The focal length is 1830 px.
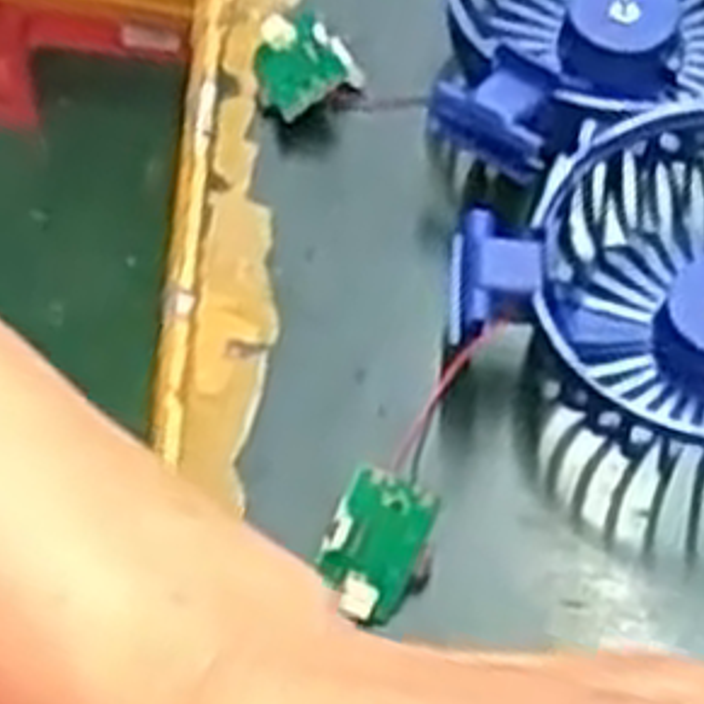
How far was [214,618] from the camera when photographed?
0.299 m

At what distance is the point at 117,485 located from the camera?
320 mm

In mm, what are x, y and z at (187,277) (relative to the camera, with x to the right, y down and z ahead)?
(-39, -18, 443)

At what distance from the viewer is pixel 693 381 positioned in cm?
41.0

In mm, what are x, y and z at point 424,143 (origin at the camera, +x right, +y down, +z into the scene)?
(18, -52, 460)

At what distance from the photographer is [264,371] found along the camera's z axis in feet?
1.411

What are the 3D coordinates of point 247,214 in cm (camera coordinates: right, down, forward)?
(-2.5, -3.4, 45.2)

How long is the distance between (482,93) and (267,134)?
6.3cm

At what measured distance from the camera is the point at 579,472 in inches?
16.99

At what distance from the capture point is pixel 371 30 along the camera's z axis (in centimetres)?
47.3

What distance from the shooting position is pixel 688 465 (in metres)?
0.404

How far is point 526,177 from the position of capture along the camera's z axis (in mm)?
429

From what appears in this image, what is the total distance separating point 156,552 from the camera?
0.309m

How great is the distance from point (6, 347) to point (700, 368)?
15.5 cm
